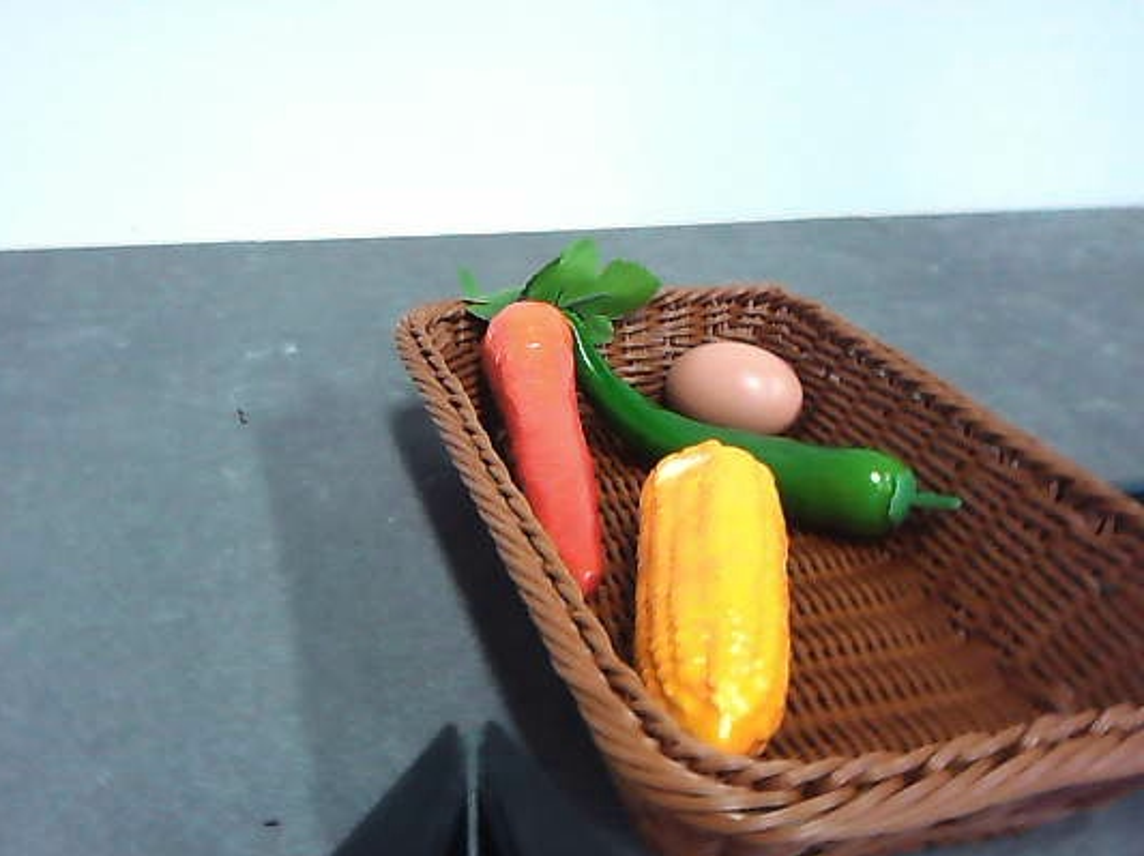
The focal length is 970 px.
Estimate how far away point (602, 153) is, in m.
0.74
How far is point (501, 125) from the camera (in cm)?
70.9
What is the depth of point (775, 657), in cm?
25.0
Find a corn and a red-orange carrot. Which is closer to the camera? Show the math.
Corn: at (713, 595), depth ≈ 26.1 cm
Red-orange carrot: at (548, 430), depth ≈ 35.8 cm
Compare the depths: 26.1 < 35.8
Closer: corn
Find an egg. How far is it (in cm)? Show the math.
Position in the image: (735, 387)
Edge pixels: (668, 372), (801, 398)
Apparent span = √((801 − 668)² + (398 − 372)²) = 136 px
Real span ≈ 5.7 cm
Distance from the camera = focal length × real span ÷ apparent span = 970 × 5.7 ÷ 136 = 40.7 cm
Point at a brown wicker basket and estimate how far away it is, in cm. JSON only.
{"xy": [973, 711], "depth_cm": 29.5}
